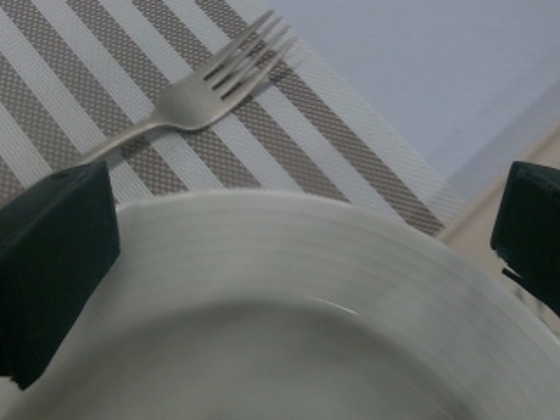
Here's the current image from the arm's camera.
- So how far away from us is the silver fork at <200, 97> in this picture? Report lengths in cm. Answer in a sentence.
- In camera coordinates, the silver fork at <200, 97> has a depth of 15.6 cm.
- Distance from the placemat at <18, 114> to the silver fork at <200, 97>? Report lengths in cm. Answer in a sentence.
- The silver fork at <200, 97> and the placemat at <18, 114> sit about 6.9 cm from each other.
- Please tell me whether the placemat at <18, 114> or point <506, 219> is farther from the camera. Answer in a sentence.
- Comparing point <506, 219> and the placemat at <18, 114>, the more distant object is the placemat at <18, 114>.
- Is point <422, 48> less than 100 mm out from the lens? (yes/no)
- No.
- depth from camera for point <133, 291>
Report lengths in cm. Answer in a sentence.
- The distance between the lens and point <133, 291> is 10.0 cm.
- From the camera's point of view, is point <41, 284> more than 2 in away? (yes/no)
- Yes.
